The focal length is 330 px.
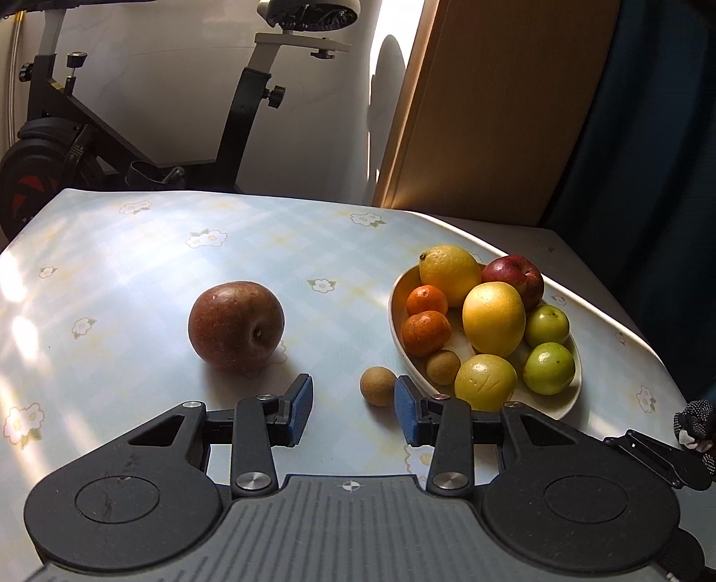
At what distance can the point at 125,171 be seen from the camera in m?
0.610

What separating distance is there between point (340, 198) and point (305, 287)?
1.947 feet

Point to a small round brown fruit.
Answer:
[378,386]

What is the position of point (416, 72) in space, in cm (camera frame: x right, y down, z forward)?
(8.0, -30.4, 35.6)

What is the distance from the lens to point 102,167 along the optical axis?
613 mm

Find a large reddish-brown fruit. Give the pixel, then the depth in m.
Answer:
(236, 327), 0.193 m

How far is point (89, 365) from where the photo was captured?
0.191 metres

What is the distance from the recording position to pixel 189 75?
0.702 m

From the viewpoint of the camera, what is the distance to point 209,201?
1.258 feet

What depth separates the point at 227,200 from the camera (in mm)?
391

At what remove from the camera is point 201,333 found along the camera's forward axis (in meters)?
0.190

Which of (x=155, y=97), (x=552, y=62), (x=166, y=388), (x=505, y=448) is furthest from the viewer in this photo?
(x=155, y=97)

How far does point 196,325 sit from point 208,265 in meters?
0.124

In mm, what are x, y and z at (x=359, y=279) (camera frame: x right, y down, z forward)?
(4, -25, 325)

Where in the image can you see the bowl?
(396, 331)

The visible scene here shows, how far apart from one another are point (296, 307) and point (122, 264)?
0.188 meters

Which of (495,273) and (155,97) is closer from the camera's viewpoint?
(495,273)

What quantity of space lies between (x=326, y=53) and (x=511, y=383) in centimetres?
68.8

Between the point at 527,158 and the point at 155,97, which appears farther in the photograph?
the point at 155,97

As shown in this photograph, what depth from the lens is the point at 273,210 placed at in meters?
0.392
